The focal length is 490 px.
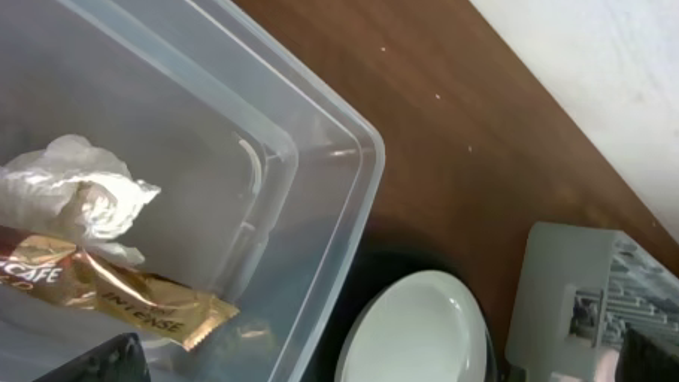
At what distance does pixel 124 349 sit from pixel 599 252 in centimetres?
53.0

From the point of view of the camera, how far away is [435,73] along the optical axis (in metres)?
0.48

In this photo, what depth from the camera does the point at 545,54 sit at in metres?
0.55

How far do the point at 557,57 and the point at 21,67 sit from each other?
513 mm

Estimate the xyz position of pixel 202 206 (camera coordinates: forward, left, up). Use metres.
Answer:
(0.332, 0.090, -0.010)

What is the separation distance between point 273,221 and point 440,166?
0.20 meters

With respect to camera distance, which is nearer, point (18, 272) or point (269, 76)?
point (18, 272)

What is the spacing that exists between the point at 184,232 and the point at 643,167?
0.68m

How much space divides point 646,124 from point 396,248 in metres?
0.41

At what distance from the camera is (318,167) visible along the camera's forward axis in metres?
0.33

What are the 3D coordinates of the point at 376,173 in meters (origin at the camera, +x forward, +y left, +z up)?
(0.288, -0.023, 0.010)

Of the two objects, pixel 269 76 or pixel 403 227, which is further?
pixel 403 227

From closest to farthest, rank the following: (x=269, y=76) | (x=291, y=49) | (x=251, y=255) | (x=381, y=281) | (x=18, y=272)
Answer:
(x=18, y=272), (x=269, y=76), (x=251, y=255), (x=291, y=49), (x=381, y=281)

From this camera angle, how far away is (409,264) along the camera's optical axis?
1.451 feet

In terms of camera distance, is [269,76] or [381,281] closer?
[269,76]

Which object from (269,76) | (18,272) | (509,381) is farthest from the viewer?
(509,381)

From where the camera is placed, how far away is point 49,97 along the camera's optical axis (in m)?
0.28

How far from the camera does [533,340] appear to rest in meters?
0.52

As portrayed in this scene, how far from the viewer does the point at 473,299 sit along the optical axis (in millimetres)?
469

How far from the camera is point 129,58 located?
304 millimetres

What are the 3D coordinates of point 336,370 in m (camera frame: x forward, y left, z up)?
(0.377, 0.002, -0.139)

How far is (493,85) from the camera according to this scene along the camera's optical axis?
534 millimetres

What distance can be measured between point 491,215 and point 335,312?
233 millimetres
